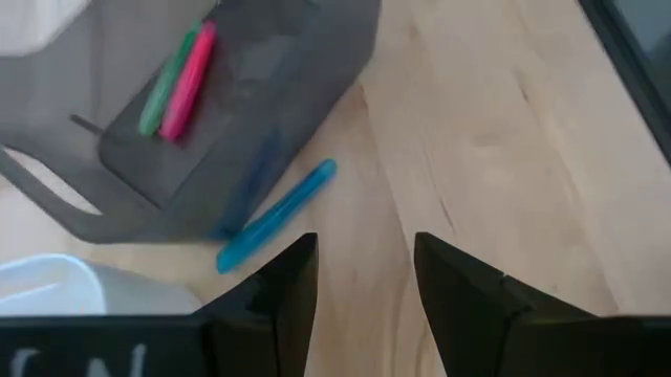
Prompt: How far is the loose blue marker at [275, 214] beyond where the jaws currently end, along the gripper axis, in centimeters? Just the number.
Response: 8.1

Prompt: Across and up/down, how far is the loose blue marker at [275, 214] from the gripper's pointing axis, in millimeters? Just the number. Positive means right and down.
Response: [-46, 23]

